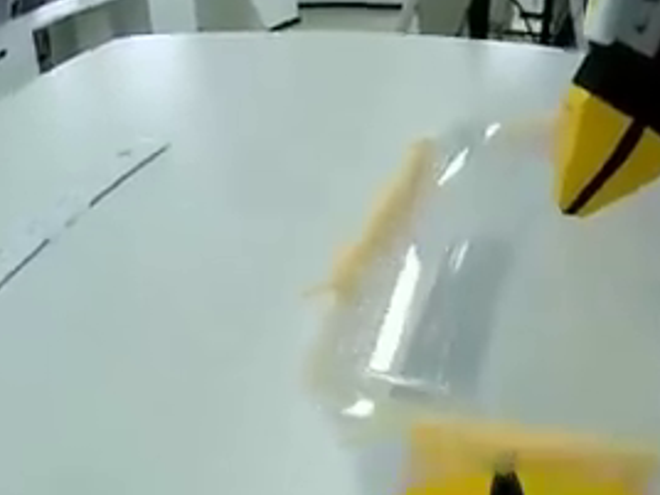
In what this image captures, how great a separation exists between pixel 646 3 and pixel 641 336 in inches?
6.54

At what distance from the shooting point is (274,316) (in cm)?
28.0

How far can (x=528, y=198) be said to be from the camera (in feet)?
1.12

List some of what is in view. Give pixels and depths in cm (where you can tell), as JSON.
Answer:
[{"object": "storage box", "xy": [535, 294], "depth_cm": 26.4}, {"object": "tabletop", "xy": [67, 405], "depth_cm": 24.4}, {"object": "strip", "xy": [43, 240]}]

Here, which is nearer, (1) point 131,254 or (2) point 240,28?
(1) point 131,254

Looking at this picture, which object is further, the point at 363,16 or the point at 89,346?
the point at 363,16

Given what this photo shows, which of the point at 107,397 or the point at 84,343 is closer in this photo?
the point at 107,397

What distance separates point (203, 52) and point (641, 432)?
81.2 cm

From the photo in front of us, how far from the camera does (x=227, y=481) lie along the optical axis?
0.20m

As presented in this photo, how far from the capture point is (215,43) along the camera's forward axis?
2.767 feet

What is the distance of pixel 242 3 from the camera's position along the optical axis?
362.5 centimetres

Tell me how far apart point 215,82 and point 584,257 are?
524 millimetres

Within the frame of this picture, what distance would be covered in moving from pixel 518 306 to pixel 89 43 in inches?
131.47

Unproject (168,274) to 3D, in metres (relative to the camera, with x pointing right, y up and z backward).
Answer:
(-0.105, -0.017, -0.322)

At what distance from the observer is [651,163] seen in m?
0.16

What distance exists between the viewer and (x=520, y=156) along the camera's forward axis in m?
0.39

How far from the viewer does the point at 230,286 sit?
30.4cm

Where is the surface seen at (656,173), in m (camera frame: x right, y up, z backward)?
(0.119, 0.028, -0.163)
